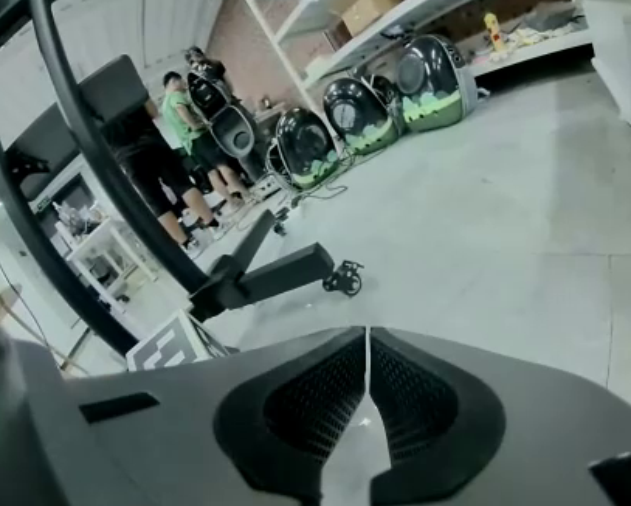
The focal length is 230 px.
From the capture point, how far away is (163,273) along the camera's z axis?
92.86 inches

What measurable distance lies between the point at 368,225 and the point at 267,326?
31.6 cm

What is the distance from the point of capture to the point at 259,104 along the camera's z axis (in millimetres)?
2842

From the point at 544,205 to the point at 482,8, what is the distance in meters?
1.65

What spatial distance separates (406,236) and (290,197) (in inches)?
41.71

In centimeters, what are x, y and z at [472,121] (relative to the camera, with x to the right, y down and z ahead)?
(58.5, -49.5, 67.2)

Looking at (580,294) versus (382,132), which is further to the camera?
(382,132)

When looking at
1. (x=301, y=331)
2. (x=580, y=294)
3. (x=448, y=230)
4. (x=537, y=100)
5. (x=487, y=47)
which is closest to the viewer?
(x=580, y=294)

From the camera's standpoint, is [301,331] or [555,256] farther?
[301,331]

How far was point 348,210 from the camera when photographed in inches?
28.08

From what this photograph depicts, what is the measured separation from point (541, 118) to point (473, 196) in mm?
410

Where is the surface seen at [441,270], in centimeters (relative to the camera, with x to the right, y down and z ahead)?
(18.1, 3.1, 31.3)

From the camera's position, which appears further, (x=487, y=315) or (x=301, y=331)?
(x=301, y=331)

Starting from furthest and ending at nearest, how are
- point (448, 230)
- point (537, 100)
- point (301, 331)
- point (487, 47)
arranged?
point (487, 47) → point (537, 100) → point (301, 331) → point (448, 230)

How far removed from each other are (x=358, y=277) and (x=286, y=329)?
0.552ft

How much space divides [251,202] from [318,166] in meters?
1.20

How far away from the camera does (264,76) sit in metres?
2.65

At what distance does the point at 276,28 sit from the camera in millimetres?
1857

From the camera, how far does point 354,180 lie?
92.7 cm

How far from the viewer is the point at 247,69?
9.077 ft

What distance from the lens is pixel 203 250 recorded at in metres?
1.80

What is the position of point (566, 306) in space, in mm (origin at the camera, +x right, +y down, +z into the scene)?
(247, 69, 156)

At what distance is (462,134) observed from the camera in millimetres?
637
